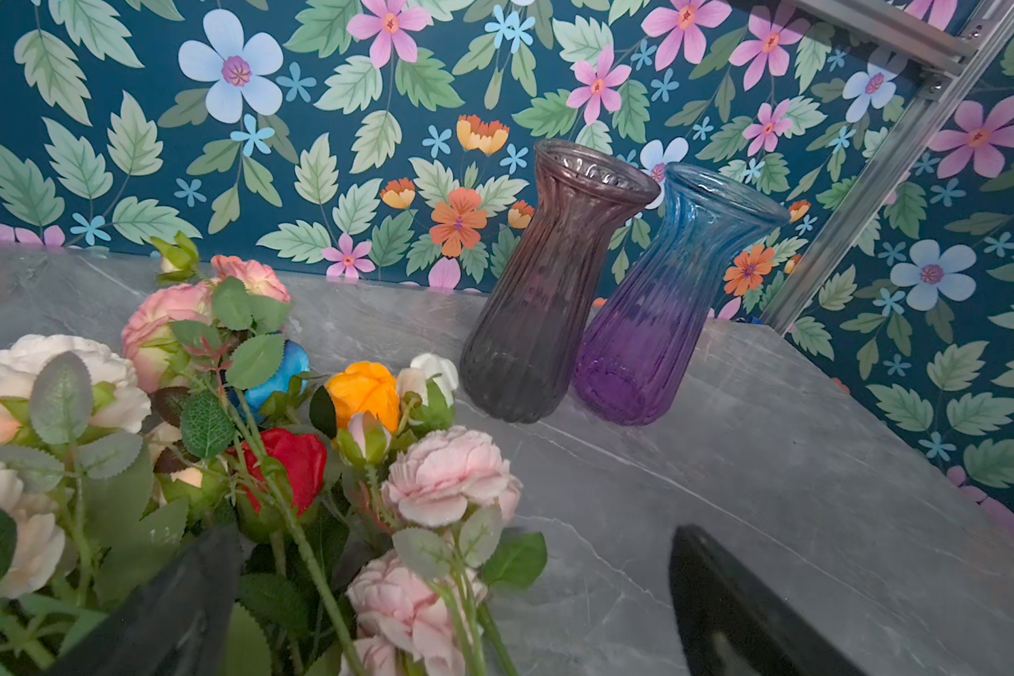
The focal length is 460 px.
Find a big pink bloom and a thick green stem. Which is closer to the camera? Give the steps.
Big pink bloom: pixel (981, 136), depth ≈ 58.0 cm
Thick green stem: pixel (504, 657), depth ≈ 25.1 cm
Comparison: 25.1 < 58.0
Closer to the camera: thick green stem
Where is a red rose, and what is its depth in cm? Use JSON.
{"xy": [300, 450], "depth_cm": 26.9}
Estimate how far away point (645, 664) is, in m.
0.277
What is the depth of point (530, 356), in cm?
37.4
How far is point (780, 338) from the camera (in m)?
0.725
